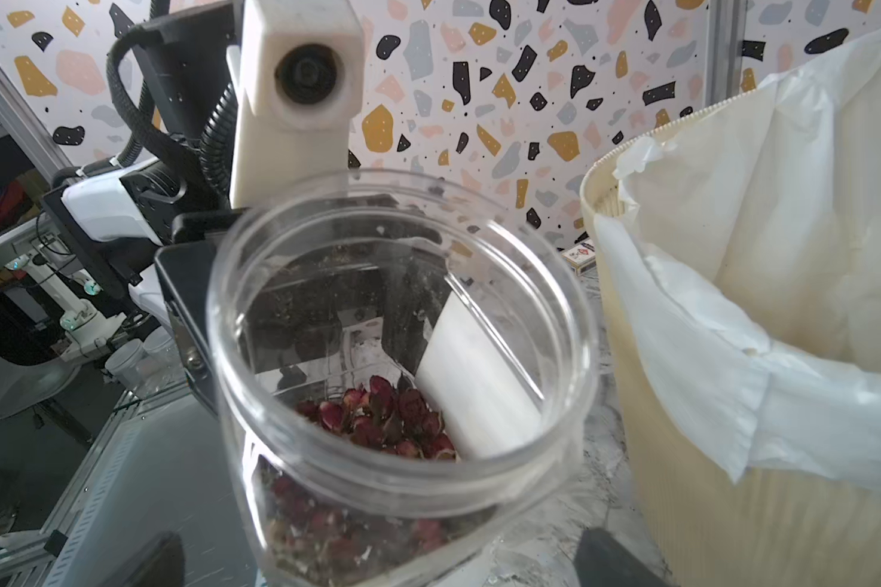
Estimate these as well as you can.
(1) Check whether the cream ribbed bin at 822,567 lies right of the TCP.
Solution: Yes.
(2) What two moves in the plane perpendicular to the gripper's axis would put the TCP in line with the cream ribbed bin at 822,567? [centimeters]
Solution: right 18.3 and down 7.2
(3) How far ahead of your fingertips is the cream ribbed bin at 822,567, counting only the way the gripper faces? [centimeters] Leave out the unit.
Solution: 4.6
